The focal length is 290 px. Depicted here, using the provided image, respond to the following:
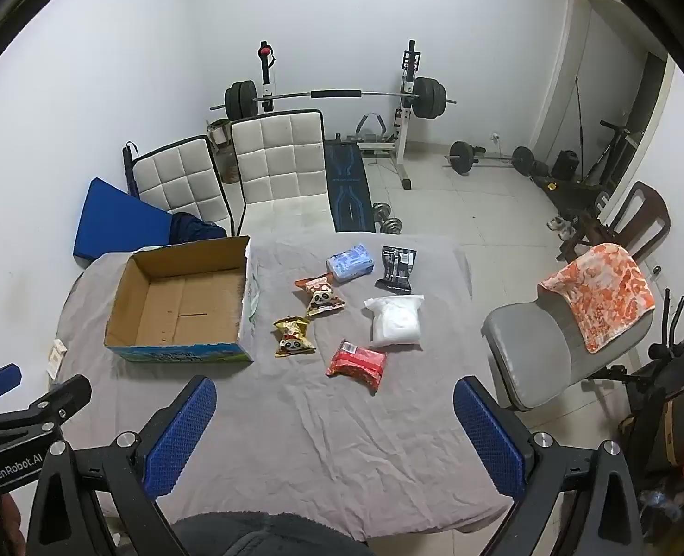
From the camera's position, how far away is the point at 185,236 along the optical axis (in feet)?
3.44

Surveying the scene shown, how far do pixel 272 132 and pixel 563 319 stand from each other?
139.8 cm

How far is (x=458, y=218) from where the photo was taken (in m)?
1.86

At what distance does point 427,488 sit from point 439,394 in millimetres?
186

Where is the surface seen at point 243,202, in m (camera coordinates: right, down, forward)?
(-0.476, -0.375, 1.305)

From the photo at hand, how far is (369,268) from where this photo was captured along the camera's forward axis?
653 mm

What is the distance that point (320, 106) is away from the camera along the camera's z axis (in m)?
1.91

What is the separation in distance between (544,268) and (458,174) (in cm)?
105.6

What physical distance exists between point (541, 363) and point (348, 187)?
1444mm

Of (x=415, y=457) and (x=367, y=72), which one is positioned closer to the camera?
(x=415, y=457)

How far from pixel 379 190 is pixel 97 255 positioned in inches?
70.35

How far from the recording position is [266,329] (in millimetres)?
574

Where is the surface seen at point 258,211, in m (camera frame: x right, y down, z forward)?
(-0.375, -0.302, 1.233)

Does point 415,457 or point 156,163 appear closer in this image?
point 415,457

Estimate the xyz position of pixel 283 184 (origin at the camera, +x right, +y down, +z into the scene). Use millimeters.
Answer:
(-262, -429, 1232)

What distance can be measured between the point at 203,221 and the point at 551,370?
1.57m

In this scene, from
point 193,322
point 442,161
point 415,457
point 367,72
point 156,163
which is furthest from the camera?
point 442,161

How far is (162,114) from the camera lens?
1094 mm

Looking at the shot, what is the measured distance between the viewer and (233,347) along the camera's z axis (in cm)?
46.1

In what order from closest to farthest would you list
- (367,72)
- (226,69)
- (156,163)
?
(156,163) < (226,69) < (367,72)

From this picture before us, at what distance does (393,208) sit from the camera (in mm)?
1887

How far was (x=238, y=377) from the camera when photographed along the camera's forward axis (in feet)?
1.67

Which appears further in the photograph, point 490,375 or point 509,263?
point 509,263
